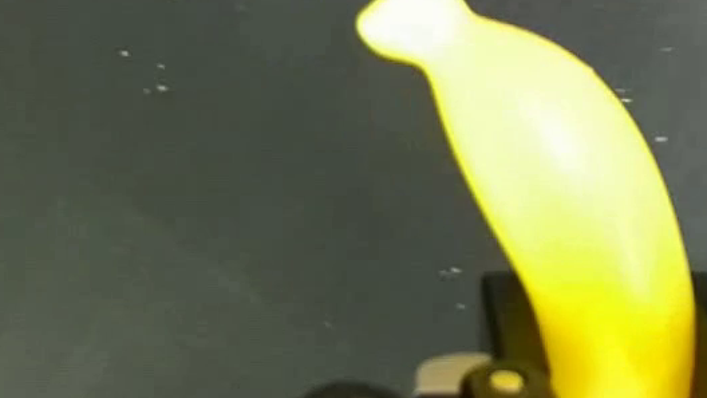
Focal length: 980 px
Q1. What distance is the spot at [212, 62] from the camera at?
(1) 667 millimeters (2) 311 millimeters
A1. (2)

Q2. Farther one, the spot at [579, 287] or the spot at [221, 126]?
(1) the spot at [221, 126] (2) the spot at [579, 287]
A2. (1)

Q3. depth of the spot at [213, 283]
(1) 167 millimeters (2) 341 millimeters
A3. (2)

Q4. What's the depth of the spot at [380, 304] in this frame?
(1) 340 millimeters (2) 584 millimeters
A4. (1)

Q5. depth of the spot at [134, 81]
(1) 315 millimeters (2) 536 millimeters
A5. (1)

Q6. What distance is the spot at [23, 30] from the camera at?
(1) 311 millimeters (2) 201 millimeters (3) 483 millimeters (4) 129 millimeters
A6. (1)

